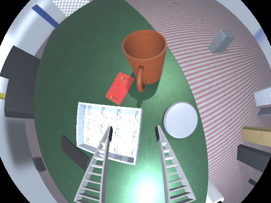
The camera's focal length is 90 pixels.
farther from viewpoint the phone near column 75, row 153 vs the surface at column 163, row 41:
phone near column 75, row 153
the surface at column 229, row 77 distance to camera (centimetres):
67.7
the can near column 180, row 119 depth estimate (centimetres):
18.1
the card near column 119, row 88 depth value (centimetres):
25.3
